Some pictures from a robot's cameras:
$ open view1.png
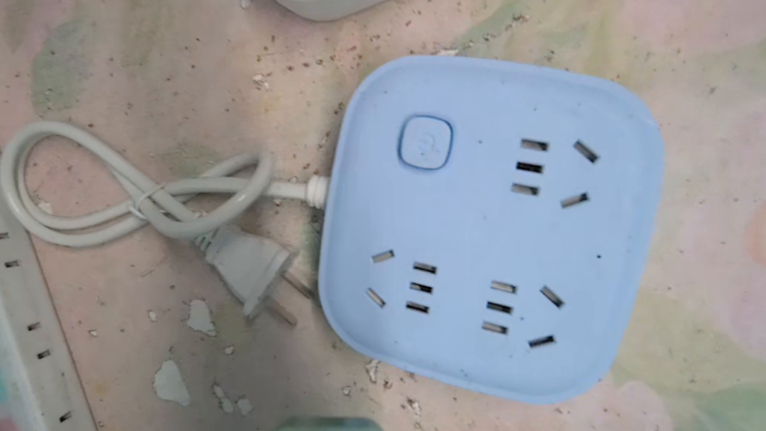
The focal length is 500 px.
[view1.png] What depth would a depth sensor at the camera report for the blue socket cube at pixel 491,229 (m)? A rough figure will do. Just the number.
0.16
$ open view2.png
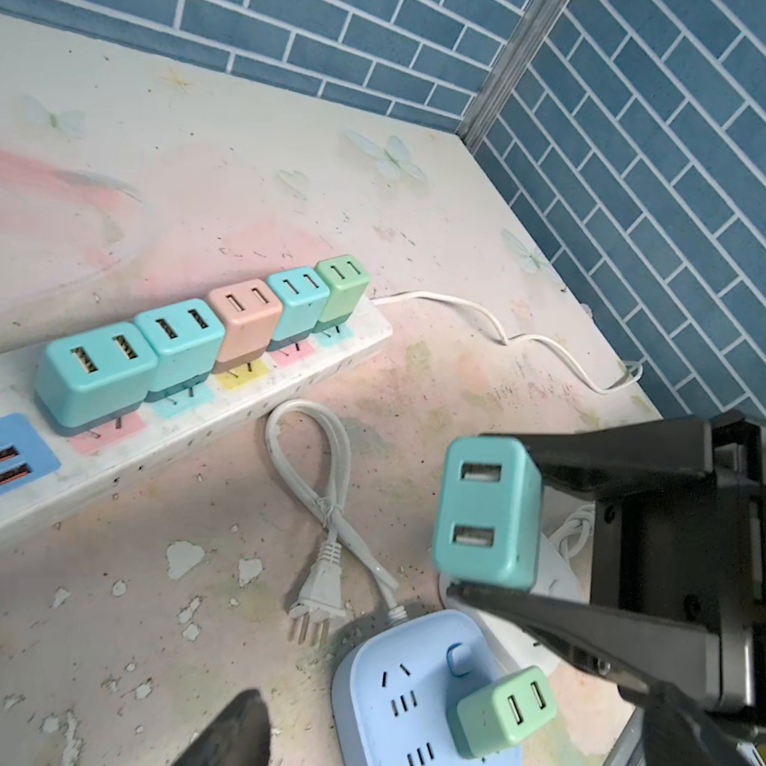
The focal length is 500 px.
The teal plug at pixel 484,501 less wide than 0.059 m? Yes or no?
Yes
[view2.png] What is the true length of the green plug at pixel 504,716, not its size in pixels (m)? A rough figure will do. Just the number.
0.06
